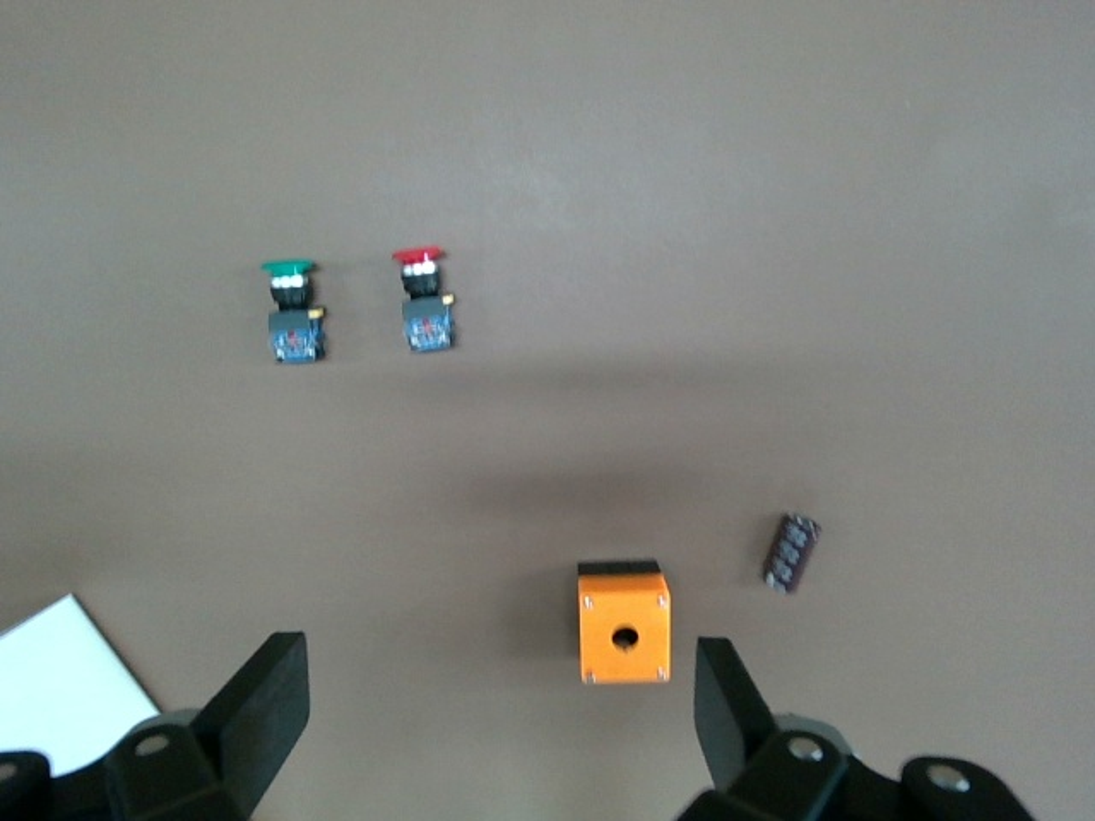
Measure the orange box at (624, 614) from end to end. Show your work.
True size ≈ 9.7 cm
Edges: (623, 562), (626, 682)
Apparent size = √((626 − 623)² + (682 − 562)²) = 120 px
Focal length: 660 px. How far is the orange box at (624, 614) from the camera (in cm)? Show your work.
Distance from the camera = focal length × true size / apparent size = 660 × 9.7 / 120 = 53.3 cm
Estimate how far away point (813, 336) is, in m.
0.540
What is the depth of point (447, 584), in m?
0.589
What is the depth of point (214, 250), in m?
0.529
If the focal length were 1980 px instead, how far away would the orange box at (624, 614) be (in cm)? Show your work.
Distance from the camera = focal length × true size / apparent size = 1980 × 9.7 / 120 = 160.1 cm
